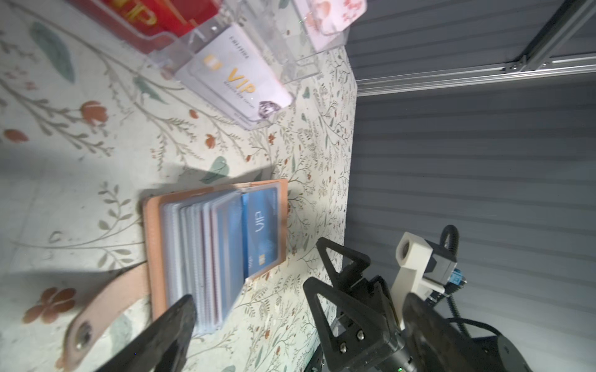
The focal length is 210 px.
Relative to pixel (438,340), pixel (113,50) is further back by 0.048 m.
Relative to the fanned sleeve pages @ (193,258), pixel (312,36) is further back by 0.035 m.
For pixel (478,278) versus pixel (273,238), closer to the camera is pixel (273,238).
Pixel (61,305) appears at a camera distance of 0.107 m.
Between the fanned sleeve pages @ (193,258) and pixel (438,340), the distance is 0.145 m.
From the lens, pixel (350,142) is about 0.670 m away.
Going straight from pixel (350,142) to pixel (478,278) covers 0.509 m.
